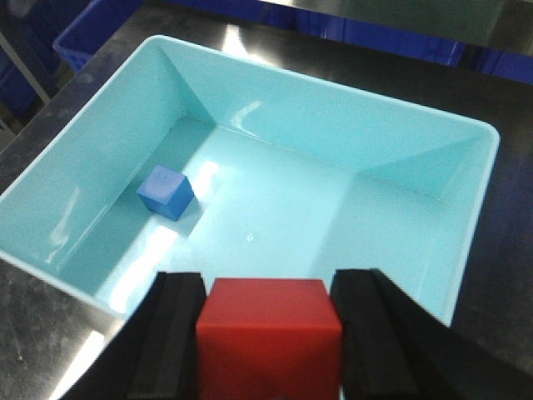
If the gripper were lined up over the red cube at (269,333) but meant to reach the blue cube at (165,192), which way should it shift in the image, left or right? Left
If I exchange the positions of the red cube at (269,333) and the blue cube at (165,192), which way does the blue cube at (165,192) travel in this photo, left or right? Right
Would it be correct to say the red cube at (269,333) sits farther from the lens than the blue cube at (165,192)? No
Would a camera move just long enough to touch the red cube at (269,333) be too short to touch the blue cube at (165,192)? Yes
